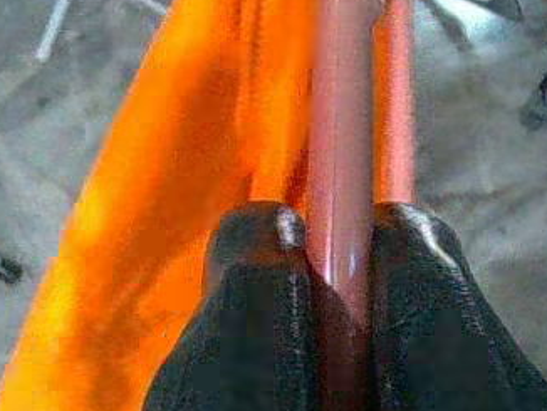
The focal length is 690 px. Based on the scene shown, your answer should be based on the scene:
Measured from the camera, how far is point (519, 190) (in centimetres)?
122.6

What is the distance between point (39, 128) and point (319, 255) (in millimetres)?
1068

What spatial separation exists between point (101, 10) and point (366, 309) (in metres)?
1.34

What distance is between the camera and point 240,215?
0.09 metres

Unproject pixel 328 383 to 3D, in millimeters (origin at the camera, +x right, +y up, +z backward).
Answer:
(6, -20, -75)

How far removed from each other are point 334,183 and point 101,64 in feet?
3.90

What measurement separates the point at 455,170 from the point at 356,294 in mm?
1189

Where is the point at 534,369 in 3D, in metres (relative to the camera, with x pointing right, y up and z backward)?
(0.024, -0.015, -0.063)

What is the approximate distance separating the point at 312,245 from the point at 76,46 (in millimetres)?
1235

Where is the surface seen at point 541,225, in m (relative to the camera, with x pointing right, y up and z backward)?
(0.466, -0.035, -1.178)

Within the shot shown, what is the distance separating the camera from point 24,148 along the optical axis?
1.04m

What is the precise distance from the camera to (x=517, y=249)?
1.13 metres

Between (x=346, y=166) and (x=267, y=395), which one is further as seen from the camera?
(x=346, y=166)

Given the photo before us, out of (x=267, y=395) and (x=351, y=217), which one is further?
(x=351, y=217)

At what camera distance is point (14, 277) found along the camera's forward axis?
882mm

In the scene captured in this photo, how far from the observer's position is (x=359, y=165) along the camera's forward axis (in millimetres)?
88

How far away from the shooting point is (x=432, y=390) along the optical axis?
6.2cm

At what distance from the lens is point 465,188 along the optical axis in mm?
1198

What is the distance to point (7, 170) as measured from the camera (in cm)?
100.8

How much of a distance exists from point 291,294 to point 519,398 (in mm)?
24
